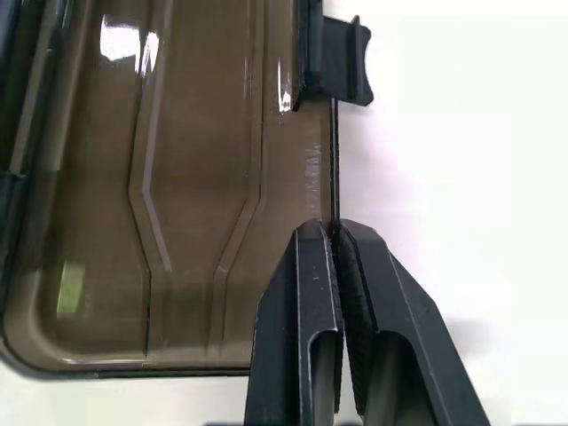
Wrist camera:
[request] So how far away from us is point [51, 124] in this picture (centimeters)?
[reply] Around 11.0 cm.
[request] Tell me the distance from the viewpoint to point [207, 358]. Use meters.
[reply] 0.098 m from the camera.
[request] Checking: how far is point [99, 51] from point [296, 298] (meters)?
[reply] My estimate is 0.113 m.
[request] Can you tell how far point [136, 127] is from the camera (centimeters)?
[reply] Estimated at 11.5 cm.
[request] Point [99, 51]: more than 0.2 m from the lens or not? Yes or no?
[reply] No.
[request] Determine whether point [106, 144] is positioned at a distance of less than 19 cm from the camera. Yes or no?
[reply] Yes.
